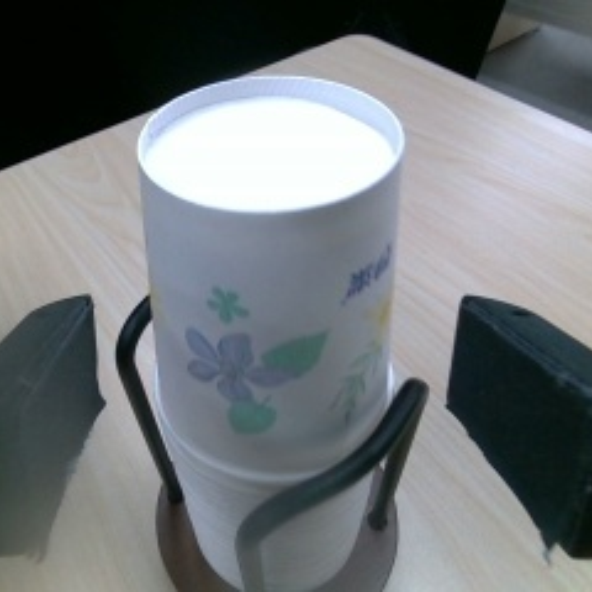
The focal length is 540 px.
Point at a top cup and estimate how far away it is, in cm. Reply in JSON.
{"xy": [272, 151], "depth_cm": 11.6}
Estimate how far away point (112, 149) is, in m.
0.47
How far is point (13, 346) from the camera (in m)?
0.08
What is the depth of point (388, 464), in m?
0.19
